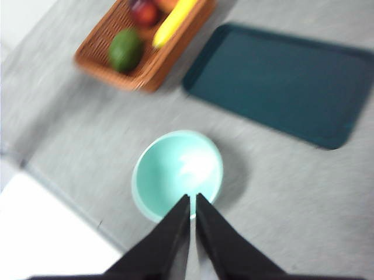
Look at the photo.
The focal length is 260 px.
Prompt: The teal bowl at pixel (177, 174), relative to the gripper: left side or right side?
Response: left

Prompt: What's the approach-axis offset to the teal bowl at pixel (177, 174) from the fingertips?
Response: 0.241m

